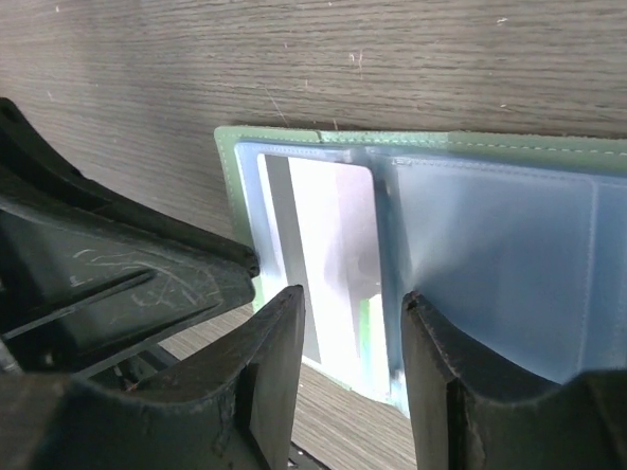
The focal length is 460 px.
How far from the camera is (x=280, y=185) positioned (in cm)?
16.6

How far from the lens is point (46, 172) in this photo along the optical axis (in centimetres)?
17.8

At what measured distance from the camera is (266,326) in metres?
0.108

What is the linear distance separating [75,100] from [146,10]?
11.2cm

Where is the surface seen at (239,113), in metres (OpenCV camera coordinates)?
(-0.028, -0.047, 0.184)

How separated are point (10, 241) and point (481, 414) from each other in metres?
0.161

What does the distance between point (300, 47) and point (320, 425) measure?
6.70 inches

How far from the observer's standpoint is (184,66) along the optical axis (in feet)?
0.654

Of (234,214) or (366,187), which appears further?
(234,214)

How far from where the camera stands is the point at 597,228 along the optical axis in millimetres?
99

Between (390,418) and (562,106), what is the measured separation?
5.37 inches

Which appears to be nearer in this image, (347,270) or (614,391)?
(614,391)

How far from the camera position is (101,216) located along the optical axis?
0.168m

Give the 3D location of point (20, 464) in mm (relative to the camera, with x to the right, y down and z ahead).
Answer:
(-20, 16, 33)

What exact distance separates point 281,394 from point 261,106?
10.8 cm

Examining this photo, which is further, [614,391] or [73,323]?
[73,323]

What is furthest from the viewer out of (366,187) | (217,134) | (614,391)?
(217,134)

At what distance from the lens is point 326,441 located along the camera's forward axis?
0.734ft

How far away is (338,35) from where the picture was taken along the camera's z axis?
5.41 inches

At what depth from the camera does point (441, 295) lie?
13.5 centimetres

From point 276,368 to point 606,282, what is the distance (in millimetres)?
79

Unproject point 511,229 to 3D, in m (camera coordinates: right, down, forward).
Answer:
(0.051, -0.002, 0.113)

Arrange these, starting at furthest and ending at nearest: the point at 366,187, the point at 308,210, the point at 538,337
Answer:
1. the point at 308,210
2. the point at 366,187
3. the point at 538,337
